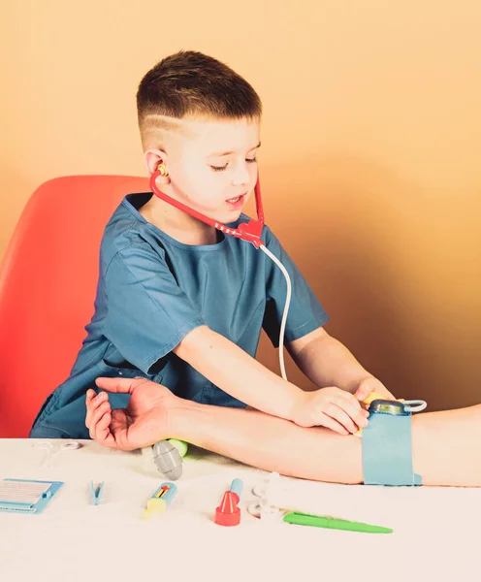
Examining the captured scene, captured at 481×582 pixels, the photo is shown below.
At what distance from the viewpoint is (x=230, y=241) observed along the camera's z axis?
134cm

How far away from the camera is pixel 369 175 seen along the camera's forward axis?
1.76m

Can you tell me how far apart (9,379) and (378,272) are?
2.72 feet

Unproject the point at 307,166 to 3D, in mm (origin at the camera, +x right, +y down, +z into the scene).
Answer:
(153, -284, 1813)

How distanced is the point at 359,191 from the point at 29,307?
760 mm

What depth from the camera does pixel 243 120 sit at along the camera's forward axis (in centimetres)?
116

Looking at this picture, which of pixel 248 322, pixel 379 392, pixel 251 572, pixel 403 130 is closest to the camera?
pixel 251 572

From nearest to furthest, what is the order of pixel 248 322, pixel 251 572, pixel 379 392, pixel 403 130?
pixel 251 572 → pixel 379 392 → pixel 248 322 → pixel 403 130

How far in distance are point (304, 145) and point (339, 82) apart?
16 centimetres

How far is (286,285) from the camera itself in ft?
4.51

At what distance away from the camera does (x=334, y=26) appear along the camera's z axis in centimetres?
173

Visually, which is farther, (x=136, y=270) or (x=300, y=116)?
(x=300, y=116)

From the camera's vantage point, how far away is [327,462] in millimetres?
932

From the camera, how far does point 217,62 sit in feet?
4.07

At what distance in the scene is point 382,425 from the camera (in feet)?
3.04

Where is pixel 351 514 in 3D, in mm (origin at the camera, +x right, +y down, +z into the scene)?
(117, 235, 837)

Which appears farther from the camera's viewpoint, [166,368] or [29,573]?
[166,368]

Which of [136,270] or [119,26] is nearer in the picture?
[136,270]

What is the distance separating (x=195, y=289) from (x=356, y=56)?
0.75 meters

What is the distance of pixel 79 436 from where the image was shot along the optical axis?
1336 millimetres

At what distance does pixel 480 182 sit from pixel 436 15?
36 centimetres

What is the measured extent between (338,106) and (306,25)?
0.62 ft

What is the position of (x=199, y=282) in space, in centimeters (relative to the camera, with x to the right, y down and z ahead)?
(-7, -1, 129)
